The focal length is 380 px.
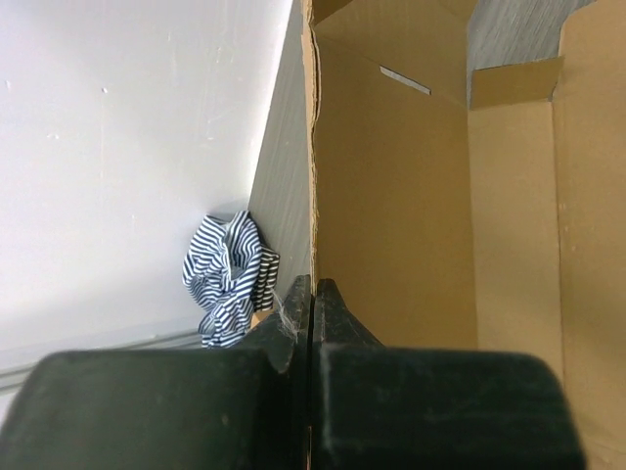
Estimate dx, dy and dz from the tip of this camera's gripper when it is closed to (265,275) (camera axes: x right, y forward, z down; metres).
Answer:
(-0.076, 0.472, 0.046)

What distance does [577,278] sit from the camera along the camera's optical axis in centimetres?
26.1

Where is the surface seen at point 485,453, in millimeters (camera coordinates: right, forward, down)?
(13, 29, 17)

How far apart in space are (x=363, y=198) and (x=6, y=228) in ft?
1.855

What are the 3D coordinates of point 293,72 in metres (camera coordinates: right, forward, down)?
(-0.028, 0.549, -0.235)

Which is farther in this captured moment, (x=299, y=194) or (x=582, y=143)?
(x=299, y=194)

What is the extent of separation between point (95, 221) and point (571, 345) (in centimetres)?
62.0

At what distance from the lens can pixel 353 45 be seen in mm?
188

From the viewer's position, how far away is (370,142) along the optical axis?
0.196 metres

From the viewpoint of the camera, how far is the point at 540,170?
274 millimetres

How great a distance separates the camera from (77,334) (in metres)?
0.680

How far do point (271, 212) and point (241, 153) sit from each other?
12.0cm

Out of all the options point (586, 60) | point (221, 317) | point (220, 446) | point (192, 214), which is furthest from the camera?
point (192, 214)

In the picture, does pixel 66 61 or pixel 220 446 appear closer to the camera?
pixel 220 446

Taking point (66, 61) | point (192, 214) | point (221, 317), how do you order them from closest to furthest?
point (66, 61), point (221, 317), point (192, 214)

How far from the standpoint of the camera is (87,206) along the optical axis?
1.872 feet

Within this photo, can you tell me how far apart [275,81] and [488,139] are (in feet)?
1.292

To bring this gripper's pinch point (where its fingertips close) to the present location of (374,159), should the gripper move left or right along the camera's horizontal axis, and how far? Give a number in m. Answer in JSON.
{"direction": "right", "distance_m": 0.033}

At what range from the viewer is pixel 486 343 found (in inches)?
11.64

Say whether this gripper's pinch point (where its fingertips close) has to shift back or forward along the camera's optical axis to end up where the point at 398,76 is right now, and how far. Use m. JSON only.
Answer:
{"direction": "forward", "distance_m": 0.064}

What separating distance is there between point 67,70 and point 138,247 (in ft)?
0.944

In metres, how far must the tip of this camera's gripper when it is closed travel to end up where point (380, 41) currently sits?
0.136

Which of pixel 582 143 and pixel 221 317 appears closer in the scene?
pixel 582 143

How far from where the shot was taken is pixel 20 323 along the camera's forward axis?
2.009ft

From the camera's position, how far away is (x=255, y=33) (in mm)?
563

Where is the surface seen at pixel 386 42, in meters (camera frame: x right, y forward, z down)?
(0.039, 0.205, -0.105)

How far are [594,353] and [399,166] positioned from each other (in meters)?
0.190
